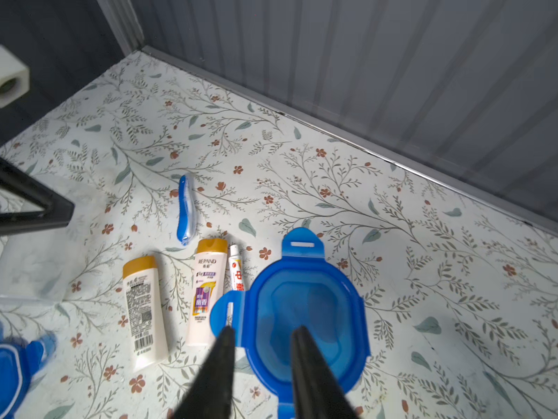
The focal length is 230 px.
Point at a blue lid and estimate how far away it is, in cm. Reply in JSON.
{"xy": [301, 293], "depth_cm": 17.2}
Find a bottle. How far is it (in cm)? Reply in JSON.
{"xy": [211, 255], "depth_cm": 30.5}
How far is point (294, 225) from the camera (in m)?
0.352
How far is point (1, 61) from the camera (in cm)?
16.6
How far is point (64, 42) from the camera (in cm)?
48.7
